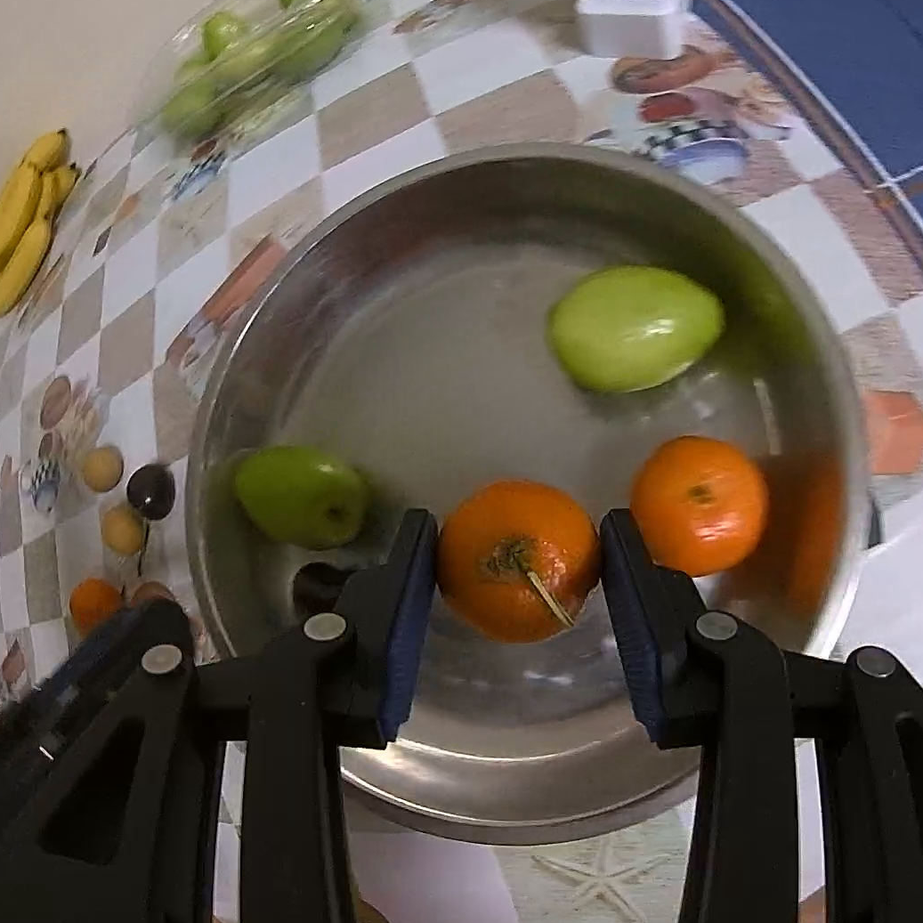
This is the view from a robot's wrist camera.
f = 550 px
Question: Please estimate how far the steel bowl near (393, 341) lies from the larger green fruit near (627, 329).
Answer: about 10.1 cm

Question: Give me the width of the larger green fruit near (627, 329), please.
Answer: about 4.8 cm

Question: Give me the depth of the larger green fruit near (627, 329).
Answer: about 15.7 cm

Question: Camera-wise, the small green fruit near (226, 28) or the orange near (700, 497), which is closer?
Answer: the orange

